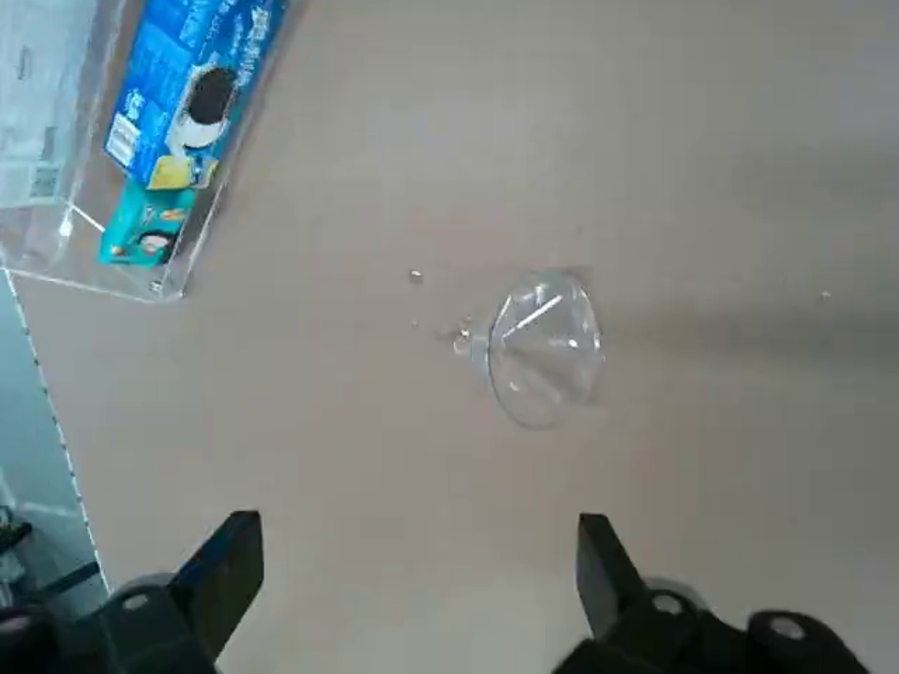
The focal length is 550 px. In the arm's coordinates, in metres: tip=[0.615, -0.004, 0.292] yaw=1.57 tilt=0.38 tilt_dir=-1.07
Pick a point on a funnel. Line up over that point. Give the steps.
Funnel: pixel (551, 350)
Where the gripper would land: (573, 301)
Gap right in the image ≈ -0.015 m
Gap up in the image ≈ -0.042 m
Image right, in the arm's axes = (cos(yaw), sin(yaw)) = (cos(1.57), sin(1.57)) = (0.001, 1.000)
Image up, in the arm's axes = (-sin(yaw), cos(yaw)) = (-1.000, 0.001)
Move = gap right * image right + gap up * image up = -0.015 * (0.001, 1.000) + (-0.042) * (-1.000, 0.001) = (0.042, -0.015) m
New position = tip + move = (0.615, -0.004) + (0.042, -0.015) = (0.657, -0.019) m
Distance to move = sqrt(0.042^2 + (-0.015)^2) = 0.045 m
Lined up before the move (within 0.02 m)? 0.045 >= 0.02, so no
